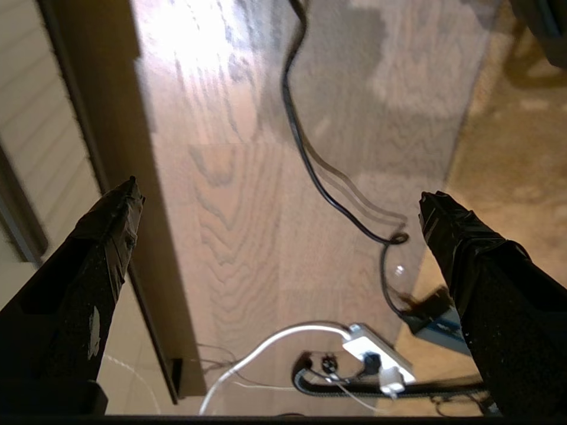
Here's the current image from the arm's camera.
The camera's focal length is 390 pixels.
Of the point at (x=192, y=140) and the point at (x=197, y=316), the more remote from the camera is the point at (x=197, y=316).
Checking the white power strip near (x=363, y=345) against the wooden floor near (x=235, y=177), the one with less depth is the wooden floor.
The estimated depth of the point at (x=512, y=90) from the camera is 50 cm.
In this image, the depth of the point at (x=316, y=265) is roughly 66 cm.
